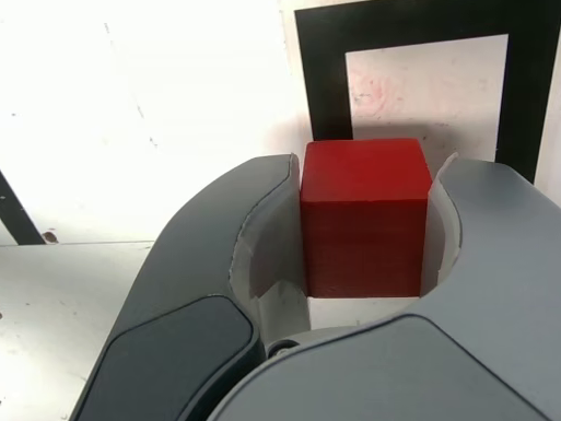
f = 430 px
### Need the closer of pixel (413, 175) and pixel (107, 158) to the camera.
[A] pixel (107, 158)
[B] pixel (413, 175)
[B] pixel (413, 175)

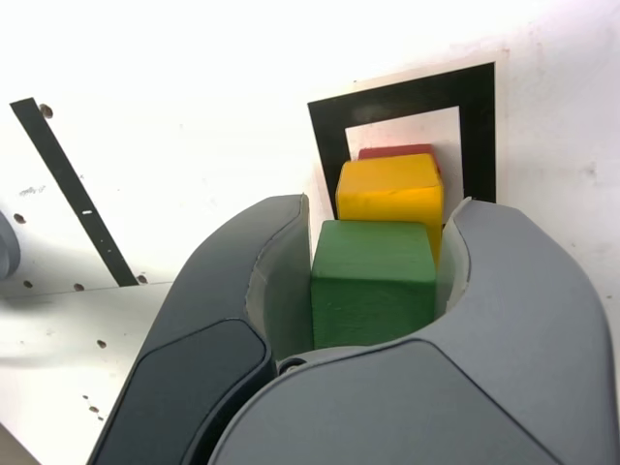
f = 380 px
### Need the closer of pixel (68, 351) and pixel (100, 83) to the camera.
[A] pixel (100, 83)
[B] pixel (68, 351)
[A] pixel (100, 83)

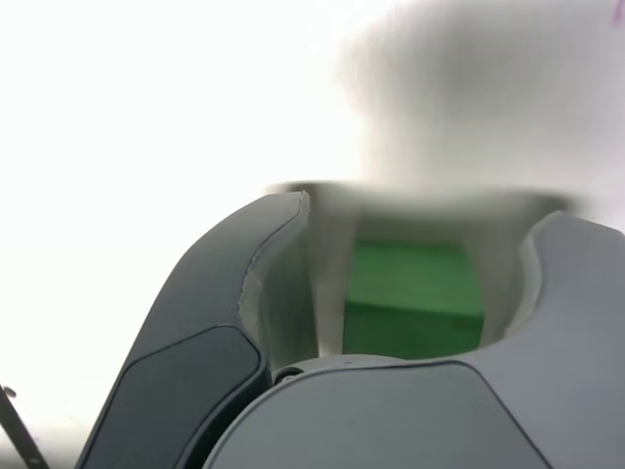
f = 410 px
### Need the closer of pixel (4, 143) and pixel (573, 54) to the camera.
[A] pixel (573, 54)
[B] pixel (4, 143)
[A] pixel (573, 54)

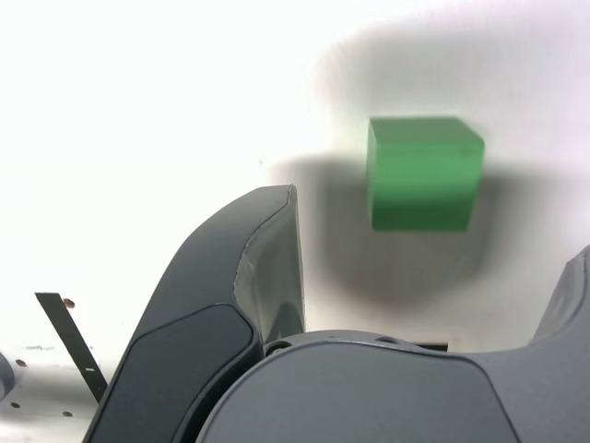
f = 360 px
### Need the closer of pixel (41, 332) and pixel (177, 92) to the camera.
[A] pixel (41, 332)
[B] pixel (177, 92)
[B] pixel (177, 92)

